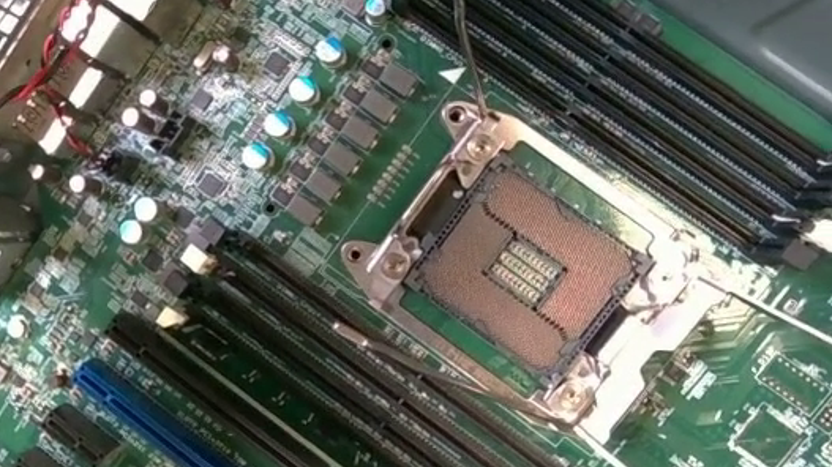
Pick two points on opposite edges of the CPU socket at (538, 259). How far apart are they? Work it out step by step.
Actual size ≈ 8.0 cm
Edges: (454, 375), (602, 174)
Size in the image = √((602 - 454)² + (375 - 174)²) = 250 px
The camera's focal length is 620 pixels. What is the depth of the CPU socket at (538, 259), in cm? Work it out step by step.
Depth = focal length · actual size / size in the image = 620 · 8.0 / 250 = 19.8 cm
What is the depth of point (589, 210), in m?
0.199
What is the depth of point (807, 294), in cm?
19.1
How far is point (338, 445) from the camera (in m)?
0.190
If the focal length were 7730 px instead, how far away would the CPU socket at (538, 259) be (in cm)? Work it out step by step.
Depth = focal length · actual size / size in the image = 7730 · 8.0 / 250 = 247.4 cm
